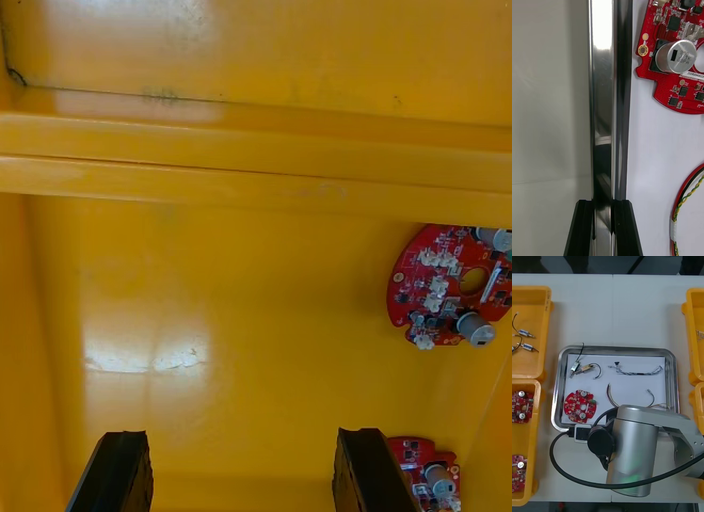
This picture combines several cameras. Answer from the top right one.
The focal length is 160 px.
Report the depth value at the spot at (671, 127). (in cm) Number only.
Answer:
12.1
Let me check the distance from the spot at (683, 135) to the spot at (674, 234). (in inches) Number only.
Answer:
4.1
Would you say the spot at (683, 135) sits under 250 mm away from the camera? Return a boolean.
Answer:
True
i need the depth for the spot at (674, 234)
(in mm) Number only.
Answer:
153
